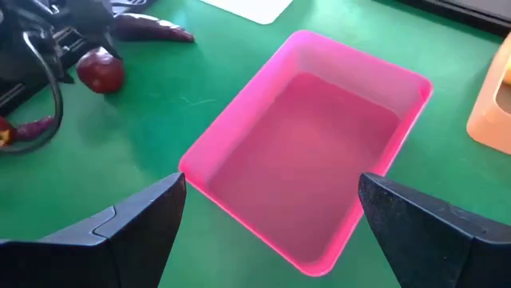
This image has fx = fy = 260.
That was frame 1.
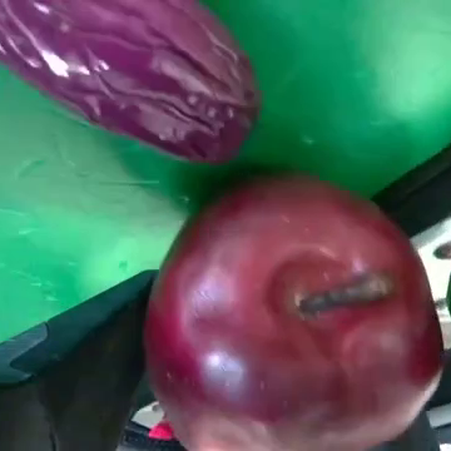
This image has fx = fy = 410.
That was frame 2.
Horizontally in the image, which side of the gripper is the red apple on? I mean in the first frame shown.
left
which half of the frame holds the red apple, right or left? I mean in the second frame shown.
right
